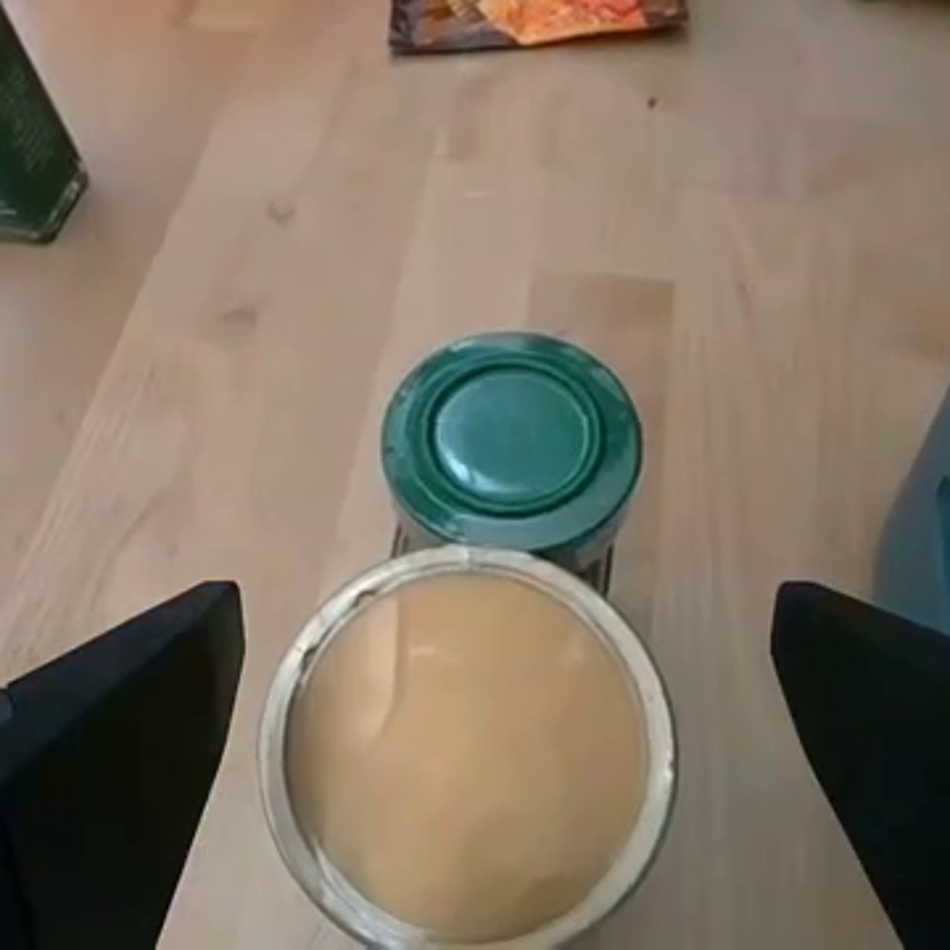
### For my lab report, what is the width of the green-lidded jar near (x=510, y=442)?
approx. 4.3 cm

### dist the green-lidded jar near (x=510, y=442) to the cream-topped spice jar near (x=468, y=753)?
approx. 5.2 cm

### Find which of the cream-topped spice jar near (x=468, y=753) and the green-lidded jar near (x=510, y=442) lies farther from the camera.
the green-lidded jar

